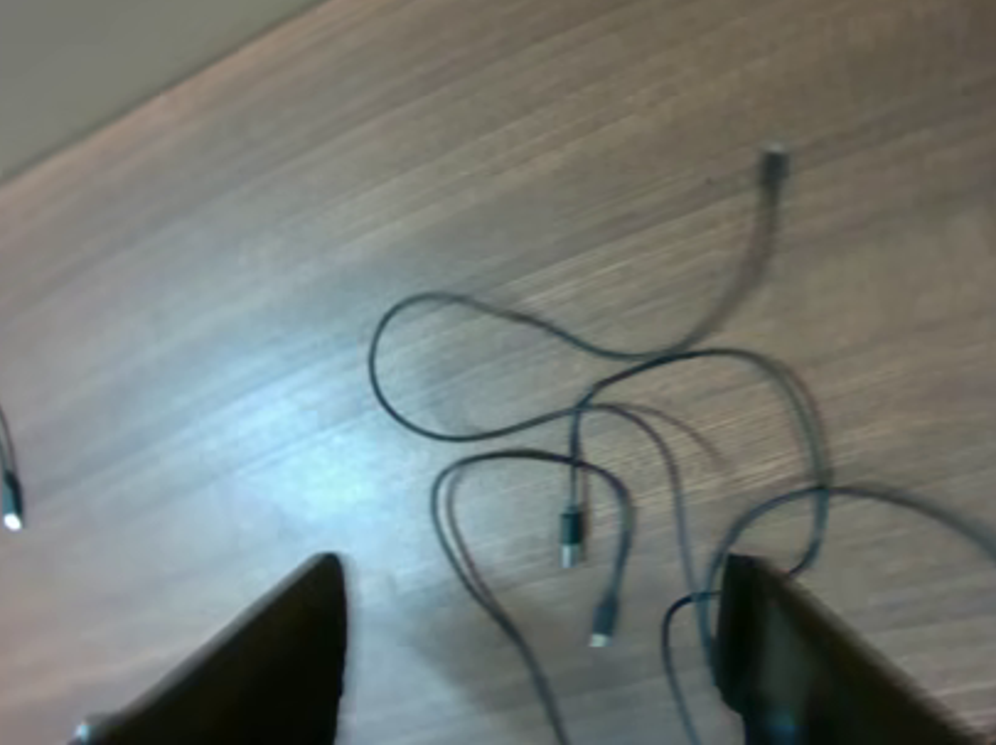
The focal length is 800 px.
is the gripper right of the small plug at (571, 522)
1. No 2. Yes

1

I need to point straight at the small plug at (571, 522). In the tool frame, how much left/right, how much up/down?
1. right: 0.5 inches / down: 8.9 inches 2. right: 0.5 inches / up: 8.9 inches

1

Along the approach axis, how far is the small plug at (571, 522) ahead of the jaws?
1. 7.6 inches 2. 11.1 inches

2

